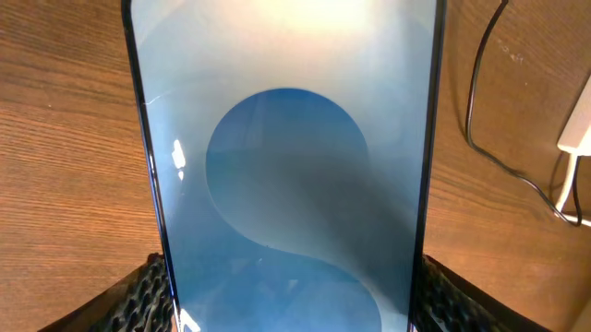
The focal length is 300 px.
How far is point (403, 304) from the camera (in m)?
0.091
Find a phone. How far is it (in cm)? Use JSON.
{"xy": [286, 84], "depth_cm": 7.5}
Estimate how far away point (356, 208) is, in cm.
8.3
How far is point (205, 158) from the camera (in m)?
0.080
